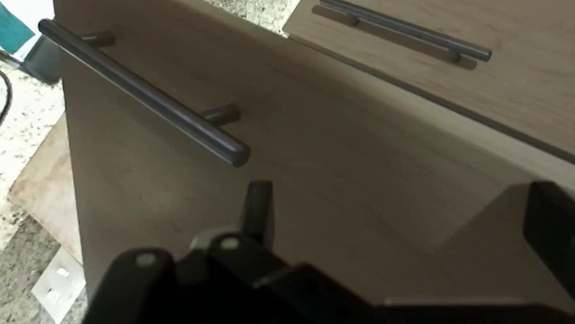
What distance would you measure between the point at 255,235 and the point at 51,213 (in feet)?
3.226

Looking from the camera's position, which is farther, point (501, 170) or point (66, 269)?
point (66, 269)

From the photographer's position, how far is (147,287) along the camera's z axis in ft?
0.325

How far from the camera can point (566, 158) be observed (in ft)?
1.296

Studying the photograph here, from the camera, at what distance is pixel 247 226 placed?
0.416 ft

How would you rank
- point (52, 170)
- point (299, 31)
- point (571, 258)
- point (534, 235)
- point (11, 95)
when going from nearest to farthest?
point (571, 258) < point (534, 235) < point (299, 31) < point (11, 95) < point (52, 170)

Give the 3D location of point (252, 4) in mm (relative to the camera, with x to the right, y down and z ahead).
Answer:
(-73, -337, 1006)

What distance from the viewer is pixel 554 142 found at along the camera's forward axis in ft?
1.308

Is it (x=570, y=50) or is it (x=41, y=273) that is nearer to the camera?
(x=570, y=50)

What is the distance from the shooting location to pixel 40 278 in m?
1.016

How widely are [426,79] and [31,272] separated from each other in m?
0.943

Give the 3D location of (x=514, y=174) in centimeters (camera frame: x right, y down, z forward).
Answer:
(7.7, 0.4, 15.6)

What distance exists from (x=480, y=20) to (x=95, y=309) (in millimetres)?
462

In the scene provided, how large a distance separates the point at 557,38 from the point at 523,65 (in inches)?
1.50

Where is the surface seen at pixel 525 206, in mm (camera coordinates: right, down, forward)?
(82, 15, 158)

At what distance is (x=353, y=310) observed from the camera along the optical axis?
0.280 ft

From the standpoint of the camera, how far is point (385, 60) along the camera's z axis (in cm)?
49.4

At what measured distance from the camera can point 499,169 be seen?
0.519 ft

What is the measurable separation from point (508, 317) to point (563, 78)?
0.392 metres

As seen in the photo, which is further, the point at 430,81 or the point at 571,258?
the point at 430,81

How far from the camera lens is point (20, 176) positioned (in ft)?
3.426

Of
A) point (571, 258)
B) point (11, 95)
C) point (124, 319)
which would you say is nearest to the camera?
point (124, 319)

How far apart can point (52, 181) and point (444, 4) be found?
2.826 feet
